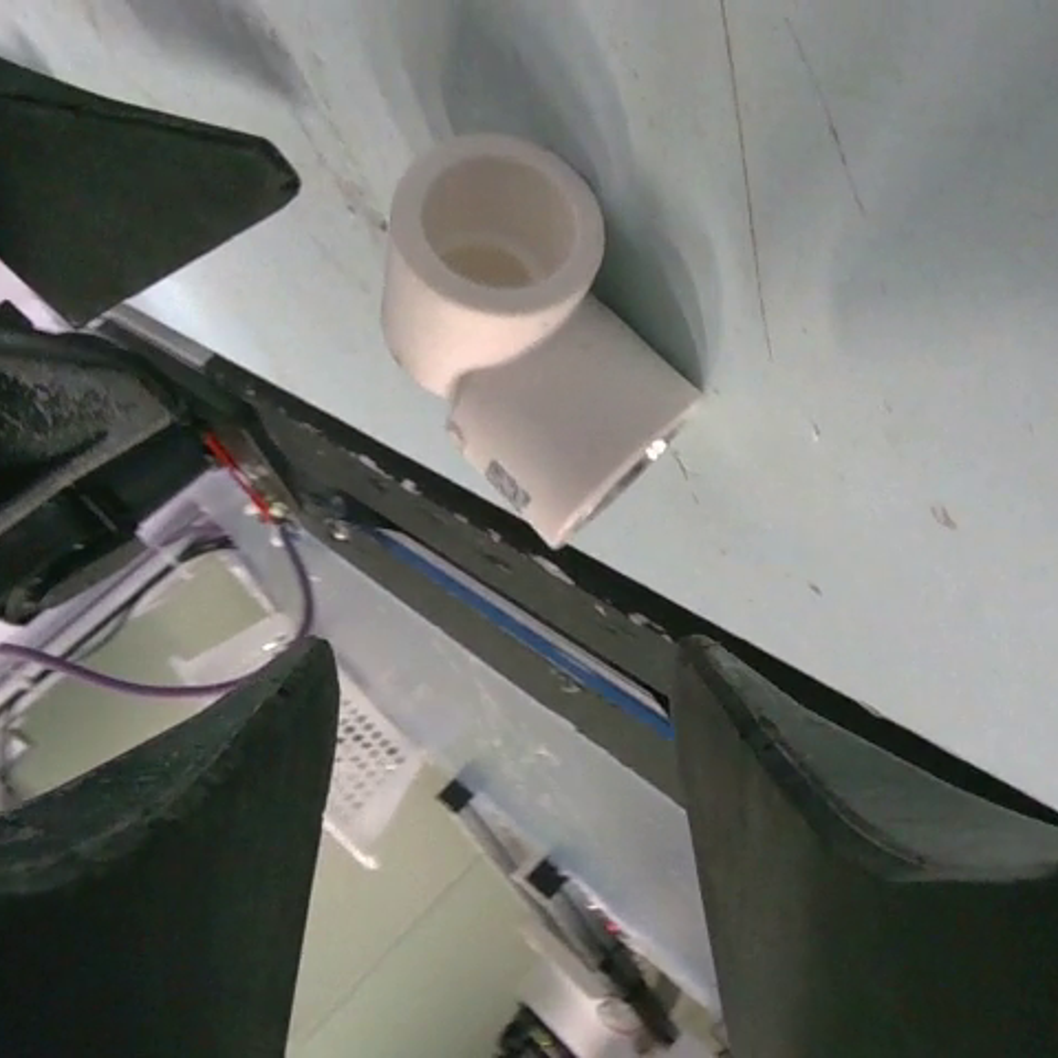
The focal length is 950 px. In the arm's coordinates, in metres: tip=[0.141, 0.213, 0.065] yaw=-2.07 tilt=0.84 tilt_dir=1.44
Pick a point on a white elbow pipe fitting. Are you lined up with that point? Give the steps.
White elbow pipe fitting: pixel (571, 406)
Where the gripper would land if it went straight down: (744, 417)
Error right in the image ≈ -0.020 m
Error up in the image ≈ 0.009 m
Image right, in the arm's axes = (cos(yaw), sin(yaw)) = (cos(-2.07), sin(-2.07)) = (-0.479, -0.878)
Image up, in the arm's axes = (-sin(yaw), cos(yaw)) = (0.878, -0.479)
Move = error right × image right + error up × image up = -0.020 × (-0.479, -0.878) + 0.009 × (0.878, -0.479) = (0.017, 0.013) m
New position = tip + move = (0.141, 0.213) + (0.017, 0.013) = (0.158, 0.226) m
Length of the move = √(0.017² + 0.013²) = 0.021 m
Lined up (within 0.02 m)? 0.021 ≥ 0.02, so no
